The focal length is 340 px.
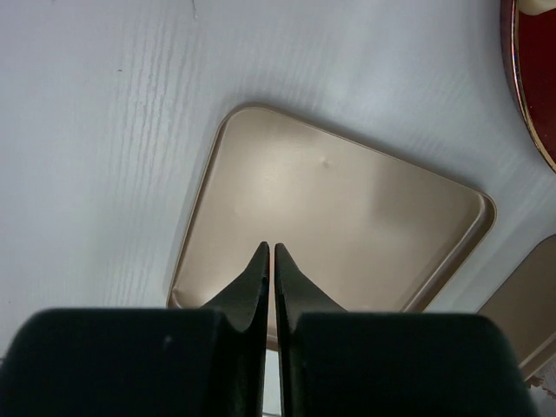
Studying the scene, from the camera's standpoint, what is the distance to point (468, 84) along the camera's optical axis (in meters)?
0.189

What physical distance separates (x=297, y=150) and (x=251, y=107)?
1.50 inches

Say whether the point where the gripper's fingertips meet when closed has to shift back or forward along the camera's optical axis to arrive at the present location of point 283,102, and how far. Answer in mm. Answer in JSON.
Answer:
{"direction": "forward", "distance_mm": 47}

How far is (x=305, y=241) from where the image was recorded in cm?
24.3

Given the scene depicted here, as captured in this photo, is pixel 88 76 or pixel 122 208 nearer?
pixel 88 76

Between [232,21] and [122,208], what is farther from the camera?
[122,208]

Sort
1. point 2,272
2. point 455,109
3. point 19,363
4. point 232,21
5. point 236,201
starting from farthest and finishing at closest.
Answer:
1. point 2,272
2. point 236,201
3. point 455,109
4. point 232,21
5. point 19,363

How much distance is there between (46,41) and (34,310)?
21.9cm

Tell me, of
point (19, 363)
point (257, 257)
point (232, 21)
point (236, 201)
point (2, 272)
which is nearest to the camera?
point (19, 363)

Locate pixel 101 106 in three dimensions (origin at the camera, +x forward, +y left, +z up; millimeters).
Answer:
(199, 104, 61)

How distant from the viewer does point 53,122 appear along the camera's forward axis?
20.4 centimetres

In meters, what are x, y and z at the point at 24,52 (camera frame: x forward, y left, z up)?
(0.185, 0.139, 0.087)

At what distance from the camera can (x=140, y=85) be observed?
0.632ft

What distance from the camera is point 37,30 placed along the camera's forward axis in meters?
0.180

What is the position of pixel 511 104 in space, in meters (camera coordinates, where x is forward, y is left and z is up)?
(0.194, -0.134, 0.061)

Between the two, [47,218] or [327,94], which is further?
[47,218]

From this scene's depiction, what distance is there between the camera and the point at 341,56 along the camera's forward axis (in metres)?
0.184

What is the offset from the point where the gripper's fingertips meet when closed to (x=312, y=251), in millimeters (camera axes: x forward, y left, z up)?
(98, -28, -11)

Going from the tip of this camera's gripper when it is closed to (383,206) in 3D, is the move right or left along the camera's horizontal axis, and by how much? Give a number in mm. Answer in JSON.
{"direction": "right", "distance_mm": 73}

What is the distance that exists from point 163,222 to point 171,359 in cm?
21.7

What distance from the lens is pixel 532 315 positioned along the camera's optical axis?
0.231 meters

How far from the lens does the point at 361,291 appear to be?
10.45 inches

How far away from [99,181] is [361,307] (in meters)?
0.215

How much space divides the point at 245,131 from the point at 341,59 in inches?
2.66

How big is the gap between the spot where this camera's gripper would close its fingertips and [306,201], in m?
0.084

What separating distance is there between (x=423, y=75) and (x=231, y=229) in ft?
0.501

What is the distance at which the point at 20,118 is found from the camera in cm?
20.3
